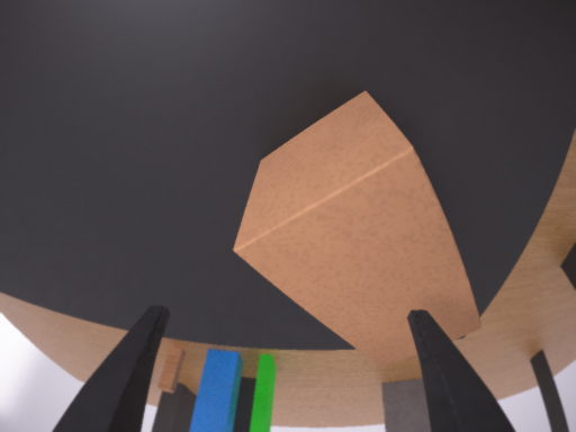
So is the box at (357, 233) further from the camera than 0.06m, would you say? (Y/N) Y
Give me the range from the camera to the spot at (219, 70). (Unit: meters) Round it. 0.15
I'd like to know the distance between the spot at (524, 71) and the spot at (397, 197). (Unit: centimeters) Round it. 15
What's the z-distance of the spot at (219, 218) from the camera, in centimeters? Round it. 21
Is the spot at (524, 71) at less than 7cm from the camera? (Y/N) N
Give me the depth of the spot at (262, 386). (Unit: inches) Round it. 60
